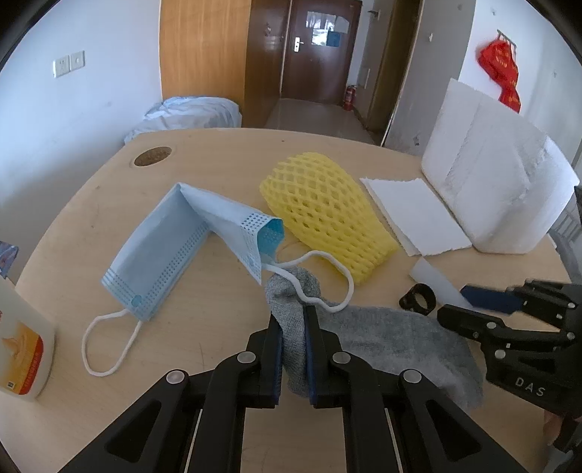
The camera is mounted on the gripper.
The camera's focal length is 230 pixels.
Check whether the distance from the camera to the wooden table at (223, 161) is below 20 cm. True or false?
False
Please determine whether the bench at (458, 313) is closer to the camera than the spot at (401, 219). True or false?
Can't see any bench
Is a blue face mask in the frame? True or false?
True
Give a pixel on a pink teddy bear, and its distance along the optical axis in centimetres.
No pink teddy bear in this image
